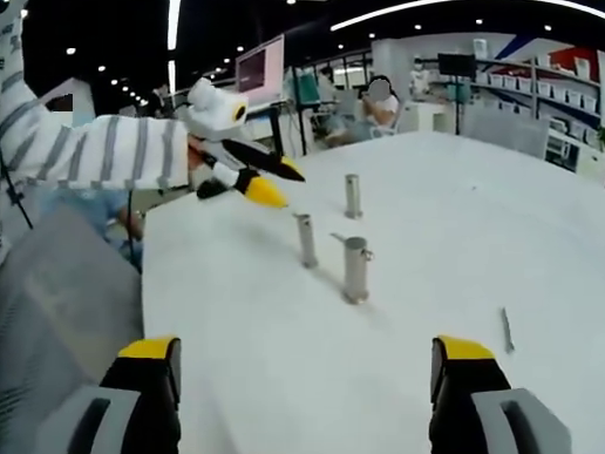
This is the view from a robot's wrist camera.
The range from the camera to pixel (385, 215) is 36.1 centimeters.
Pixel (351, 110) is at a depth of 296.6 centimeters.
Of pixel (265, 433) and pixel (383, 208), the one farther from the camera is pixel (383, 208).
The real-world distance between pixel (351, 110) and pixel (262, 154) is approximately 306.0 centimeters.
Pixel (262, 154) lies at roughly 34.7 centimeters from the camera.
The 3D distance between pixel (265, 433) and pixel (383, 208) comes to 34.5 centimeters.
